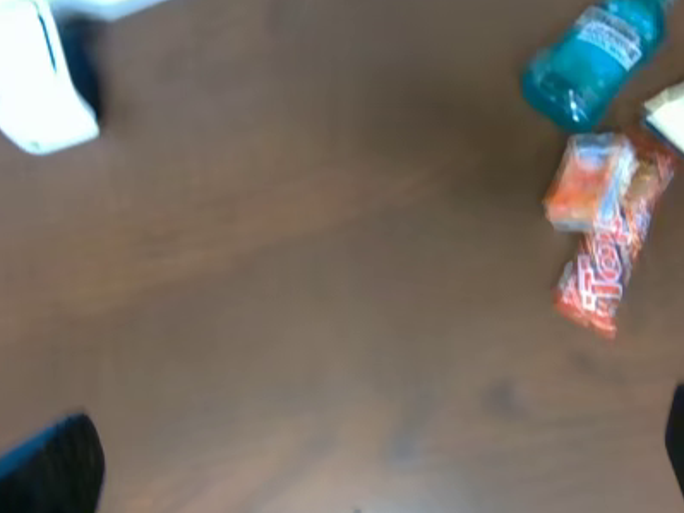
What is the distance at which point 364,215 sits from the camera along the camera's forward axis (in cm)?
52.2

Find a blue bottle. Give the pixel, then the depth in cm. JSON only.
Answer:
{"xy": [599, 57], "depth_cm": 48.2}

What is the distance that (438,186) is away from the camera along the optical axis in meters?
0.515

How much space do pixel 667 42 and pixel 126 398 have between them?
1.997 ft

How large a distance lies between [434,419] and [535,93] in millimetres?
304

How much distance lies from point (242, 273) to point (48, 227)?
0.222m

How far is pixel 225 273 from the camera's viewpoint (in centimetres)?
53.1

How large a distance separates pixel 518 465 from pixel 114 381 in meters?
0.361

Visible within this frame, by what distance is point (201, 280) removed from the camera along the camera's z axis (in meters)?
0.534

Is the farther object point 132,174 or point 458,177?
point 132,174

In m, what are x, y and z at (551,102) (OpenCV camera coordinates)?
(0.189, -0.139, 0.488)

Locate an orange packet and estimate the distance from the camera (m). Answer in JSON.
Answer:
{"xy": [590, 182], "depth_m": 0.452}

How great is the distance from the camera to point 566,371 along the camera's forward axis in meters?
0.447

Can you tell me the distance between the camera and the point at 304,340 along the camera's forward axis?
498 millimetres

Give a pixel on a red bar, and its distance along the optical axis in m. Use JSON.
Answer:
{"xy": [599, 278], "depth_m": 0.444}

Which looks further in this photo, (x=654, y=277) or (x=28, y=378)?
(x=28, y=378)

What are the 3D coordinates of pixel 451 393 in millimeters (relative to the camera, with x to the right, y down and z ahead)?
(91, 113, 461)

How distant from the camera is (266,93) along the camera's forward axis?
58.3 centimetres

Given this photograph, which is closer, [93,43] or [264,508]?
[264,508]

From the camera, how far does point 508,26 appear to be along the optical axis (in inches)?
21.71
